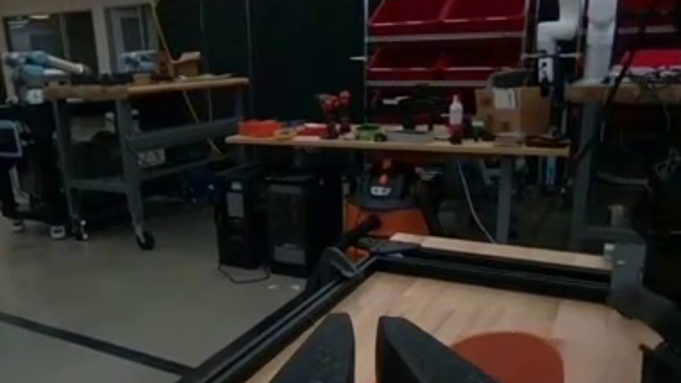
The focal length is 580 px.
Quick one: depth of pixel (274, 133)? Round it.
3.13 m.
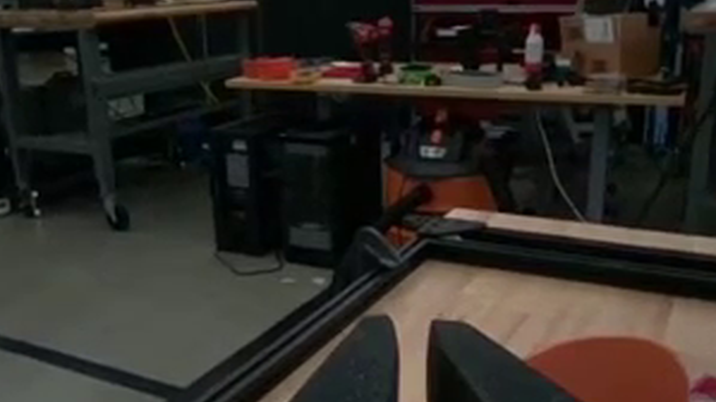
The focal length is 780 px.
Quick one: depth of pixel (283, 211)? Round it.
2.97 m.
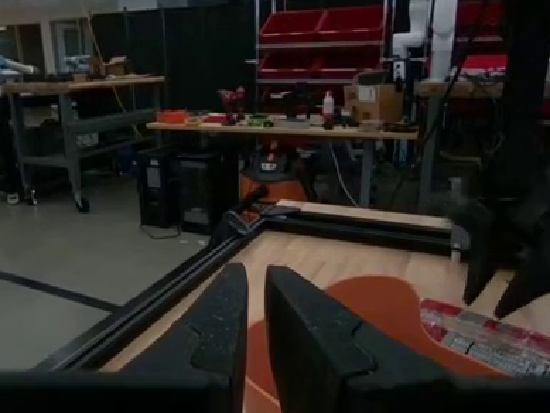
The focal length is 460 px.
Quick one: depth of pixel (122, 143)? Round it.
3.49 m.
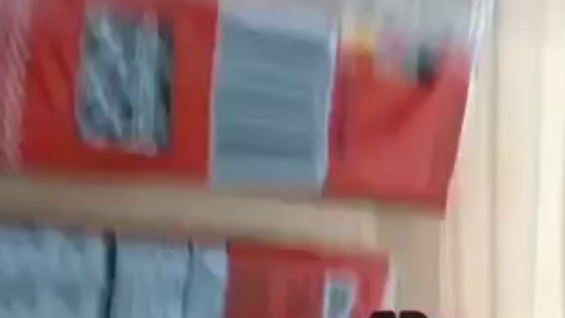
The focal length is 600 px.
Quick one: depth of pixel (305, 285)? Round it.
0.15 m.
